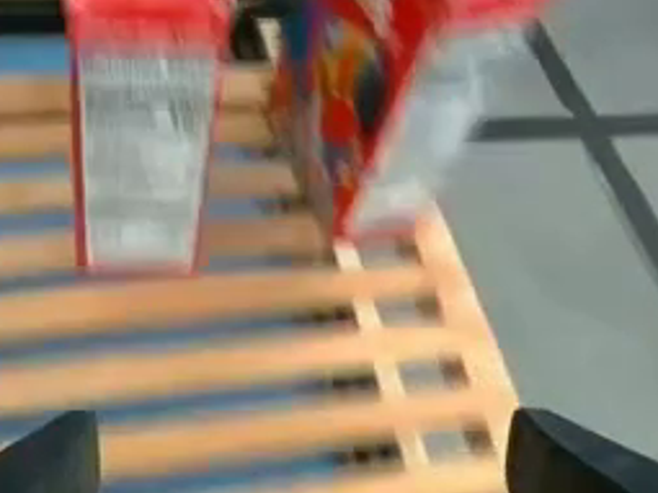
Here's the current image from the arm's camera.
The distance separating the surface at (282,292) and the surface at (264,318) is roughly 1.2 centimetres.
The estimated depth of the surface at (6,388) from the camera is 26.3 centimetres.
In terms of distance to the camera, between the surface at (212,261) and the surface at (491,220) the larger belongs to the surface at (491,220).
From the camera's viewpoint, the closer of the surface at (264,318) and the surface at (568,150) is the surface at (264,318).
